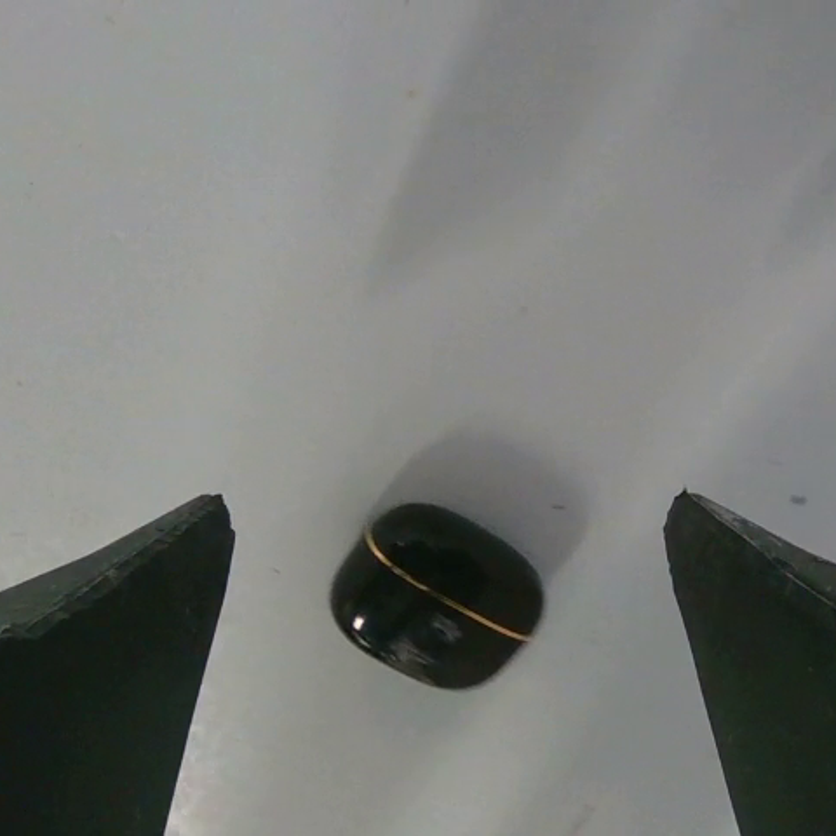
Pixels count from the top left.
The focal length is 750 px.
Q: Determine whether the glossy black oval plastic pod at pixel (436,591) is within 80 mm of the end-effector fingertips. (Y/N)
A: Y.
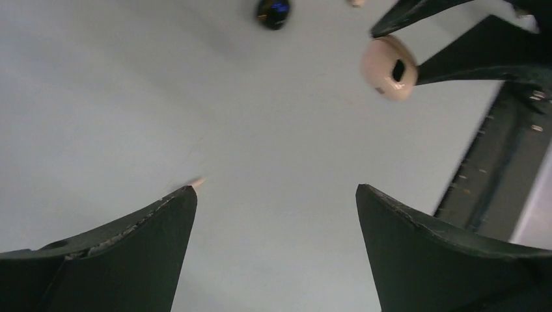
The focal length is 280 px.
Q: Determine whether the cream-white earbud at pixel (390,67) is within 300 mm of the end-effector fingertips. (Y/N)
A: Y.
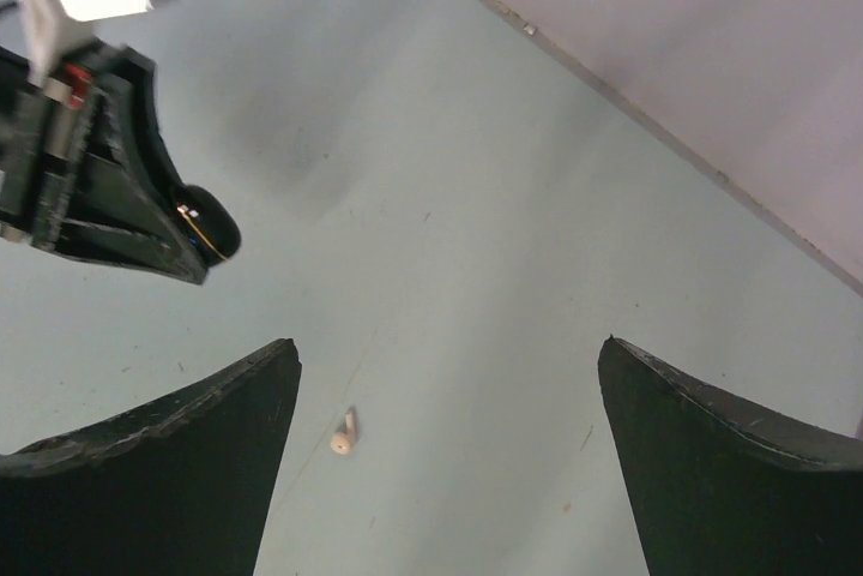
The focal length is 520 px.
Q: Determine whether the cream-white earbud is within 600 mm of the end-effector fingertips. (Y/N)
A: Y.
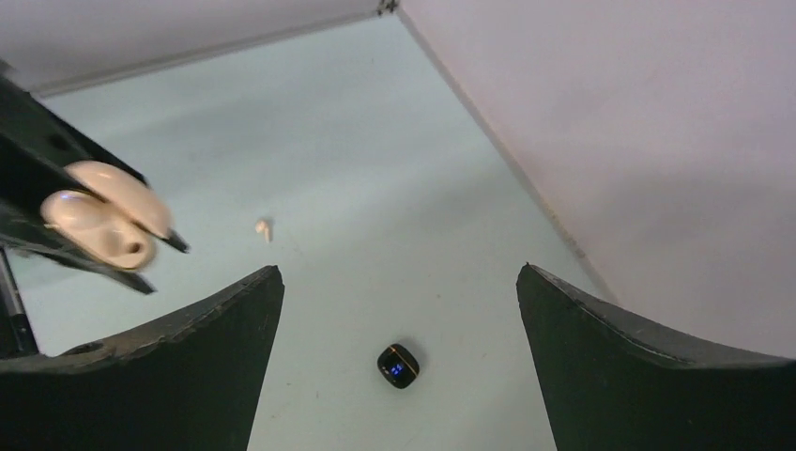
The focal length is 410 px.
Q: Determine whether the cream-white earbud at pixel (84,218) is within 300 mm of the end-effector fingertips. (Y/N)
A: Y.
